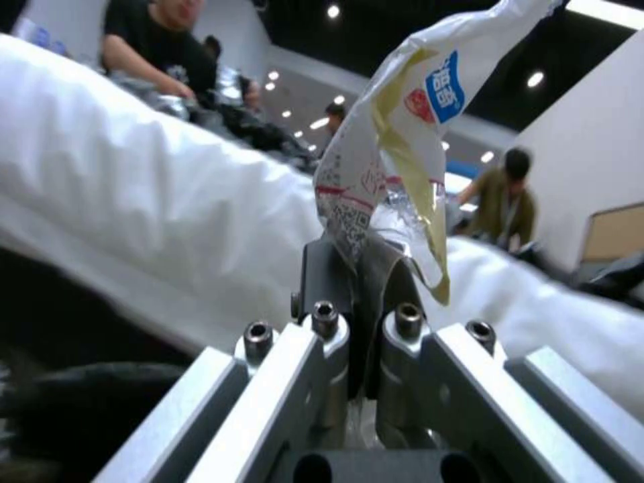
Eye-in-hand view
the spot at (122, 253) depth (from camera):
0.39 m.
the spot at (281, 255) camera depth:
0.37 m.
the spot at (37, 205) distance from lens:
0.40 m.
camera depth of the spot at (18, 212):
0.40 m.
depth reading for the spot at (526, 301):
0.34 m.
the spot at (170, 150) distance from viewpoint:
0.40 m.
